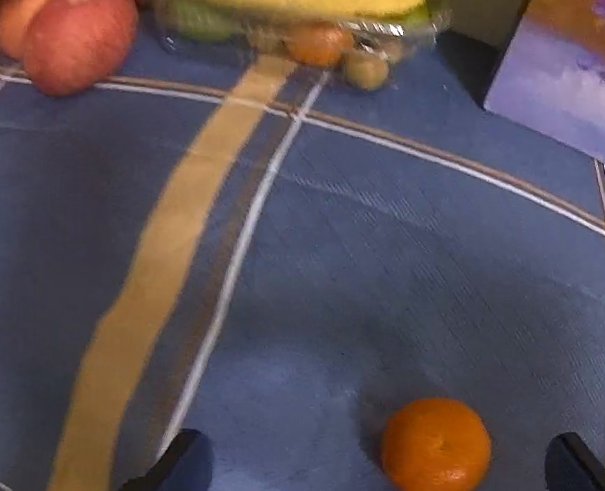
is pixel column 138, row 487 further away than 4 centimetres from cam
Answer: Yep
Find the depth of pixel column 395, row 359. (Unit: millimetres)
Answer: About 162 millimetres
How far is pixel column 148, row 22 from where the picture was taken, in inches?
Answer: About 11.1 inches
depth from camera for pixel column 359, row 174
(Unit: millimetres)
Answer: About 210 millimetres
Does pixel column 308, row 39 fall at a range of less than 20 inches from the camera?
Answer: Yep
